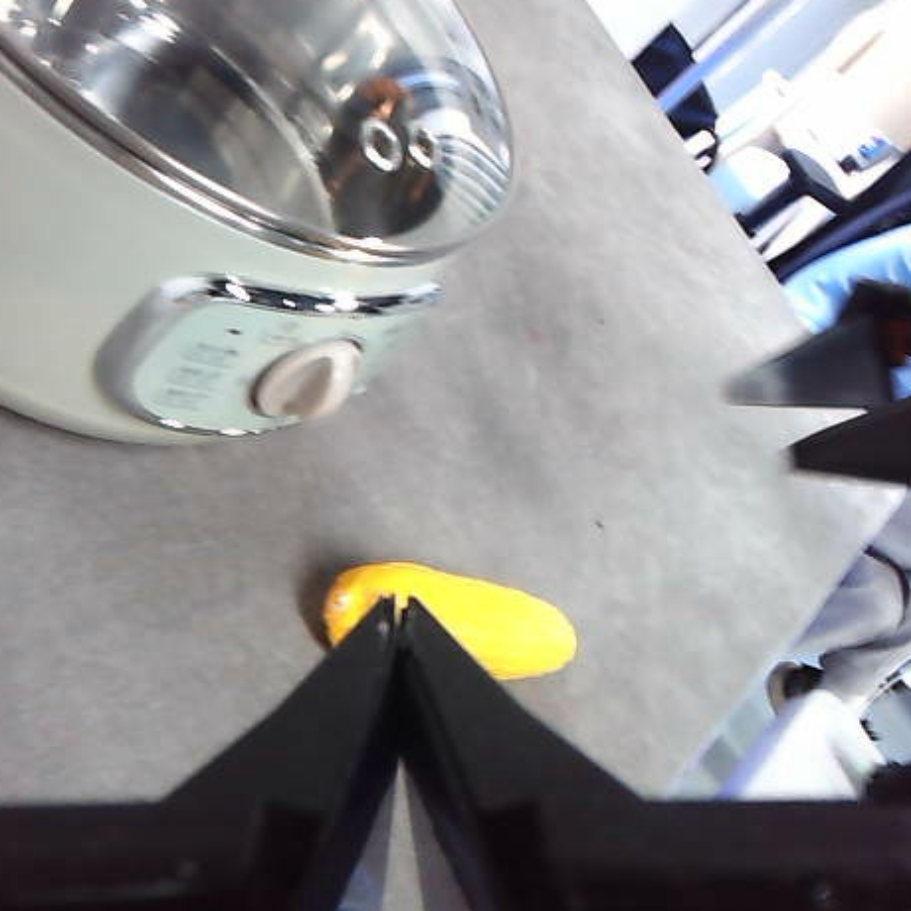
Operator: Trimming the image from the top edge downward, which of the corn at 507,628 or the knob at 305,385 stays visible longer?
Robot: The corn.
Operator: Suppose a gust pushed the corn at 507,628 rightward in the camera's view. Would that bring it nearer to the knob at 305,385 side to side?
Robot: No.
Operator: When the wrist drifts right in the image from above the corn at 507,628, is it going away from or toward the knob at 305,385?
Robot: Away from.
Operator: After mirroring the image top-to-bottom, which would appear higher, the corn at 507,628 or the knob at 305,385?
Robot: The corn.
